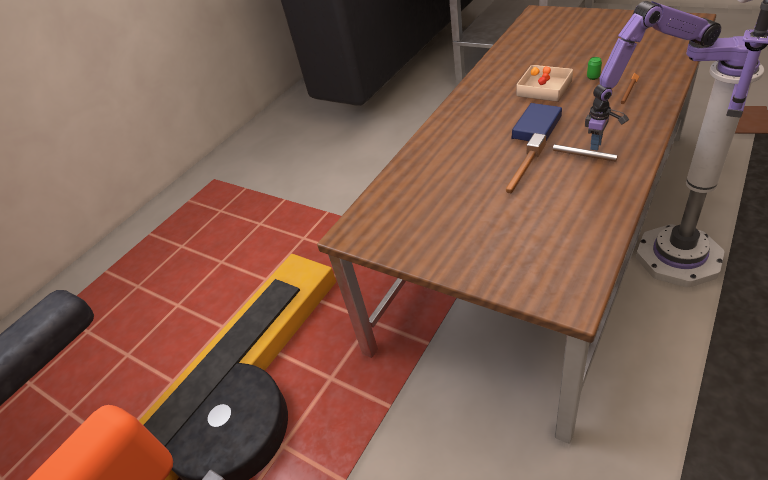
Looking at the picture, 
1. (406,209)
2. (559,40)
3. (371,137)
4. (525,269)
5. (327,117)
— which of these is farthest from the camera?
(327,117)

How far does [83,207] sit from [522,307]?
9.439ft

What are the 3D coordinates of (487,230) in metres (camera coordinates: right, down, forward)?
(0.363, -0.033, 1.851)

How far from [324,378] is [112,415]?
3.587ft

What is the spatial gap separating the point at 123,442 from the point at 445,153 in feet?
5.082

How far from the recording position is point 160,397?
2327 mm

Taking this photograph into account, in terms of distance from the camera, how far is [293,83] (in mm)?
4593

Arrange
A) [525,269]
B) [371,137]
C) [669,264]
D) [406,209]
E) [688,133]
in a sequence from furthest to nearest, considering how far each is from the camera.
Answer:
[371,137] > [688,133] > [669,264] > [406,209] > [525,269]

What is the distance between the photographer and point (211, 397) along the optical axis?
7.448ft

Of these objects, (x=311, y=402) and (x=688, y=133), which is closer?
(x=311, y=402)

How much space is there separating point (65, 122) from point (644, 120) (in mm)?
3060

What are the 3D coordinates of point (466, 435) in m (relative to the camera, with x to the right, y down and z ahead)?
(0.328, 0.778, 2.097)

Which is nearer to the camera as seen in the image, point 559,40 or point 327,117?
point 559,40

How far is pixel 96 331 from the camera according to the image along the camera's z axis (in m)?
2.839

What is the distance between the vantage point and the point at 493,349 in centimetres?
235.9

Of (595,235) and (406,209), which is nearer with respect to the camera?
(595,235)

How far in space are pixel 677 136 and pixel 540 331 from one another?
166.6cm

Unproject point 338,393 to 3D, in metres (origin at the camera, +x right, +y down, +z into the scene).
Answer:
(-0.200, 0.675, 2.320)

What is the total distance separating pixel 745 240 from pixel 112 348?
10.535ft

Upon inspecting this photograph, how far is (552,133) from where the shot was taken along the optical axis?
2199 mm

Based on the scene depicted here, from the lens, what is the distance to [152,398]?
246.6 cm

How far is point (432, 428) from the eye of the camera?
214.1 centimetres

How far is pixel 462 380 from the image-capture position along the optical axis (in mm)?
2274
